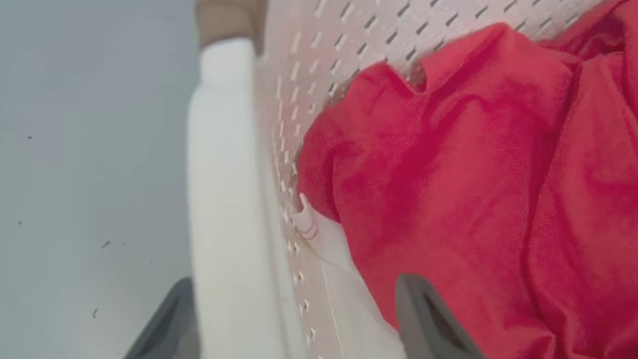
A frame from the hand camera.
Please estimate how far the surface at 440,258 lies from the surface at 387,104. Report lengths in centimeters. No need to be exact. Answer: 7 cm
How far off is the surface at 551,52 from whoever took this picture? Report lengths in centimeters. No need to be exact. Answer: 19 cm
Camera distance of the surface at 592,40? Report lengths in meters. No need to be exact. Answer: 0.20 m
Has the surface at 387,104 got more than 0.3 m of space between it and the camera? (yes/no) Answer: No
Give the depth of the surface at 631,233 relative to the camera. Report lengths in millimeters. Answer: 171 mm
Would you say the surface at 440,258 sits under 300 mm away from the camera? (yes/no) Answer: Yes
